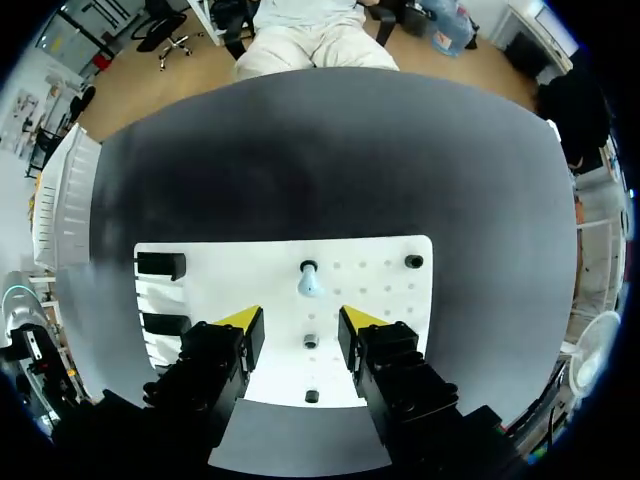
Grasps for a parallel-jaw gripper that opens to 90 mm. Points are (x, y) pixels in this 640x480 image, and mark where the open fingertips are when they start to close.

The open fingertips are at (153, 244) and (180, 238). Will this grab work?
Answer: No

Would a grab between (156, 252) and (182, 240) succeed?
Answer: No

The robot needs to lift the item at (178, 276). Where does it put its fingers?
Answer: [[169, 271], [213, 277]]

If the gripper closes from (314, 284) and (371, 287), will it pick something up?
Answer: No

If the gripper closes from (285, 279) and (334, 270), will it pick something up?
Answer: Yes

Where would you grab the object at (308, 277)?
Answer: [[286, 278], [333, 270]]

